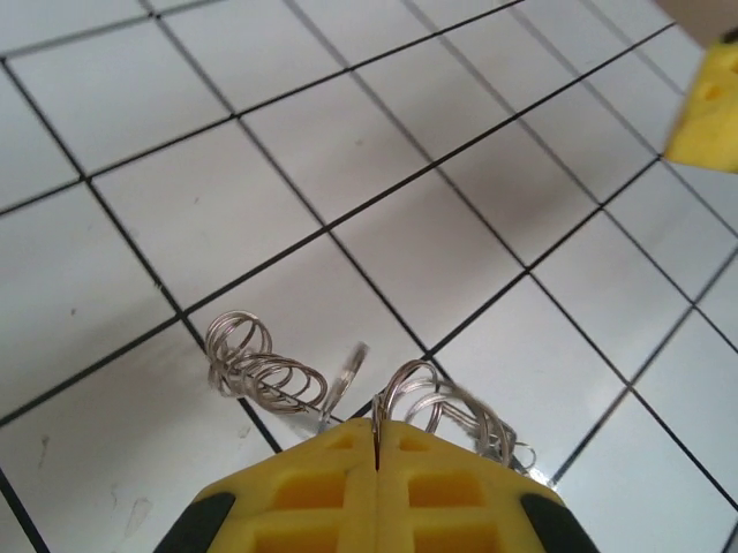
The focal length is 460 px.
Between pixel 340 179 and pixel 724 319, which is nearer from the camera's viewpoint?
pixel 340 179

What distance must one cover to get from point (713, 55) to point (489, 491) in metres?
0.154

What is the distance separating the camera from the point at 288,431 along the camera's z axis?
0.770 ft

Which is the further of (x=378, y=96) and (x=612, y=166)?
(x=612, y=166)

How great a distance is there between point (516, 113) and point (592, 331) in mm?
187

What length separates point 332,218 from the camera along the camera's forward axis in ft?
0.954

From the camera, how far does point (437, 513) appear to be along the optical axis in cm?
6.0

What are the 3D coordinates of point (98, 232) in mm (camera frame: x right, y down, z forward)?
(-148, -26, 249)

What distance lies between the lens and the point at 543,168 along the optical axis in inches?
14.05

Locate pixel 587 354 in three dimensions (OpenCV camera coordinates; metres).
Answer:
(0.146, 0.050, 0.300)

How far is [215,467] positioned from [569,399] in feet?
0.691

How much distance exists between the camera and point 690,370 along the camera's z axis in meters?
0.316

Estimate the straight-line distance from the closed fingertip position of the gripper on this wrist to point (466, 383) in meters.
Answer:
0.188

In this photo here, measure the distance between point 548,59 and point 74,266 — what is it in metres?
0.414

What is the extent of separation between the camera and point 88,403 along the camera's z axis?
8.52 inches

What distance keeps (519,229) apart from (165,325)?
0.787 ft

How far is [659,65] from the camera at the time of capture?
1.502ft

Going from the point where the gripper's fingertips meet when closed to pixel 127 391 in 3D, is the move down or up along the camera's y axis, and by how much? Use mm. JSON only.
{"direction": "down", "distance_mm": 21}

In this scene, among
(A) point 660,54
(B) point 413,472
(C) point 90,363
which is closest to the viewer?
(B) point 413,472

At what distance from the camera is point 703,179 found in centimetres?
40.4

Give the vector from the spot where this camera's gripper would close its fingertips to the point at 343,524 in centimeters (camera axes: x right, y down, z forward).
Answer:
(-0.4, -0.3, -3.6)

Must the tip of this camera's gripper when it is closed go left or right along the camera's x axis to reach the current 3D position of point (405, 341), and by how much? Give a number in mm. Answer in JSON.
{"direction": "right", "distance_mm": 21}

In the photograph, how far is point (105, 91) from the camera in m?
0.284

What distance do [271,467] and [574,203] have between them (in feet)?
1.121

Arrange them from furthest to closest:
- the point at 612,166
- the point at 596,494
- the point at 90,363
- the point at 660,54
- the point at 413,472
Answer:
the point at 660,54 > the point at 612,166 > the point at 596,494 > the point at 90,363 > the point at 413,472

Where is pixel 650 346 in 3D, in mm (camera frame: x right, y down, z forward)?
(199, 47, 316)
